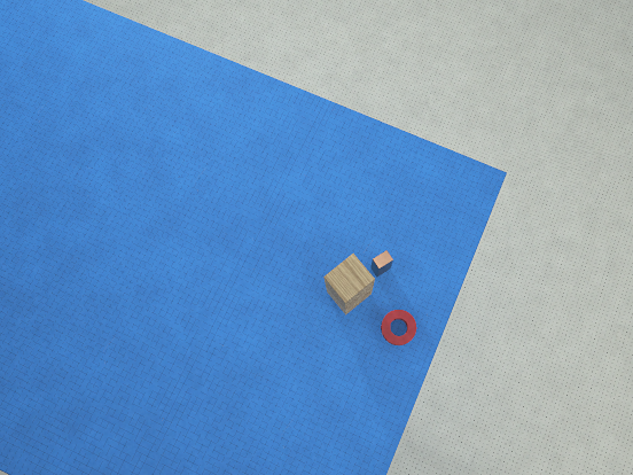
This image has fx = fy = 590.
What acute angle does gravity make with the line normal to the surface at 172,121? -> Roughly 0 degrees
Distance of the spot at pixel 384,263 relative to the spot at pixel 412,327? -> Roughly 133mm
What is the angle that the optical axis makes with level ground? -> Roughly 75 degrees
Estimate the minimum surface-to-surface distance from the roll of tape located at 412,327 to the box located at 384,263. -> Roughly 70mm
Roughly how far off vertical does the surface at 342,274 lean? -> Roughly 90 degrees
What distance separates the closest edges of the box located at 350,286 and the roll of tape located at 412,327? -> Roughly 48mm
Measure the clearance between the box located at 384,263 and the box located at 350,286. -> Roughly 28mm
